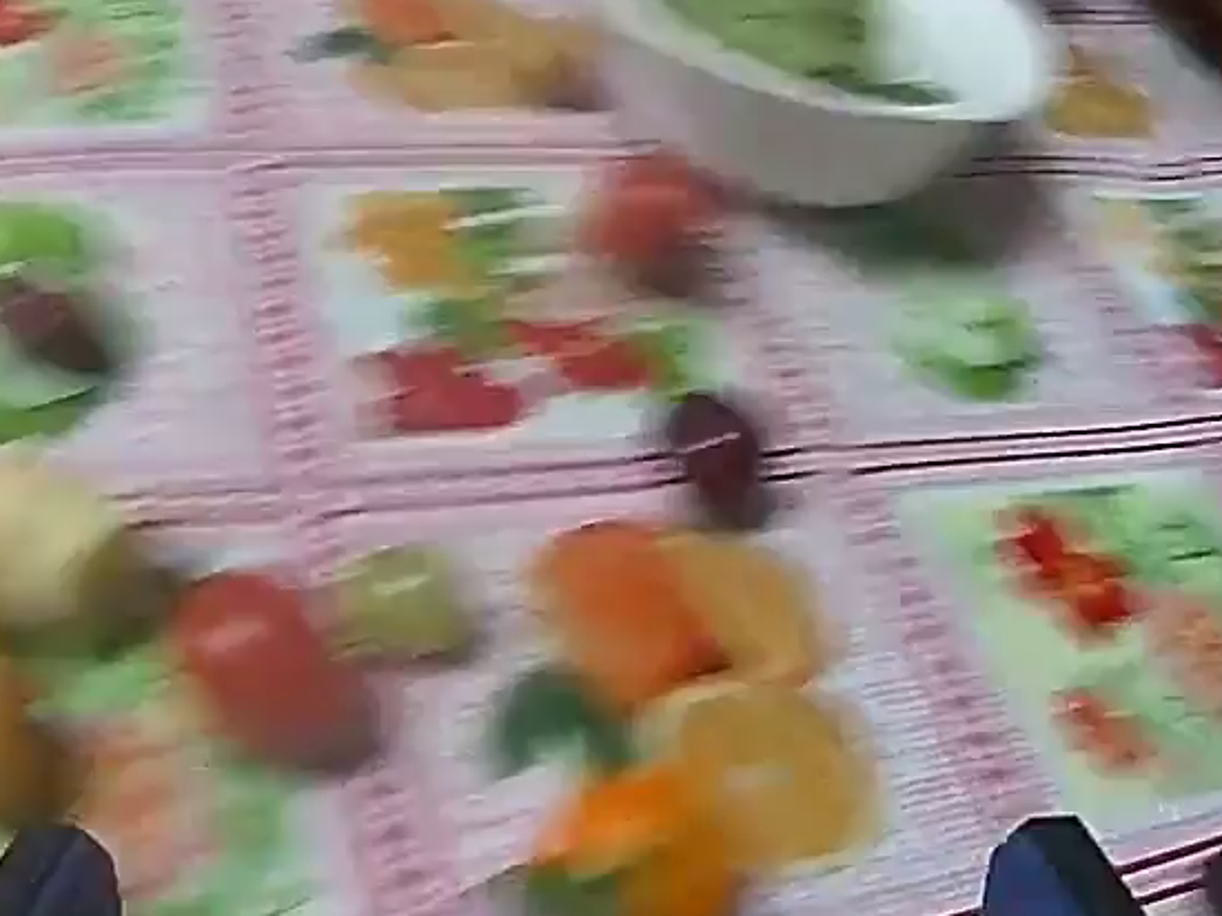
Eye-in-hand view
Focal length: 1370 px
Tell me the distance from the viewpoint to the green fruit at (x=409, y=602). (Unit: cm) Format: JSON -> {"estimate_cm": 26.0}
